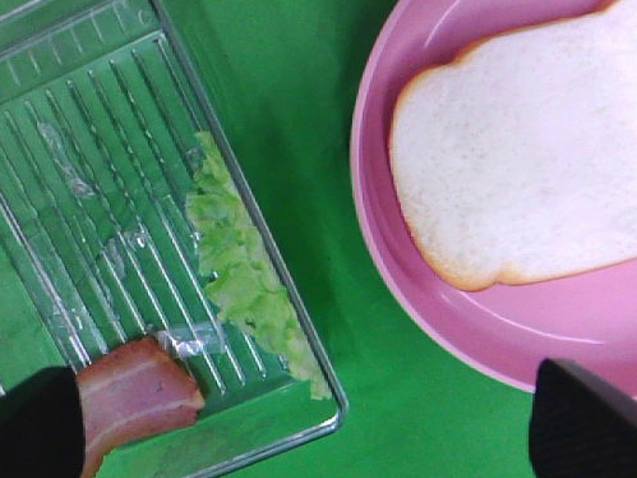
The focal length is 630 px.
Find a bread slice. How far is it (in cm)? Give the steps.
Position in the image: (553, 154)
Edges: (535, 25), (593, 268)
Size in pixels = √((593 - 535)² + (268 - 25)²) = 250 px
True size ≈ 9.9 cm
Distance = focal length · true size / size in pixels = 630 · 9.9 / 250 = 24.9 cm
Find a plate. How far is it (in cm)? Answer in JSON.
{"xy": [635, 321], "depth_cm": 28.2}
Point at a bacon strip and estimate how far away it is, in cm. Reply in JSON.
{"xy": [138, 396], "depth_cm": 30.6}
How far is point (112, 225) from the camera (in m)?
0.30
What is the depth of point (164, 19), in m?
0.27
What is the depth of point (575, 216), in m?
0.25
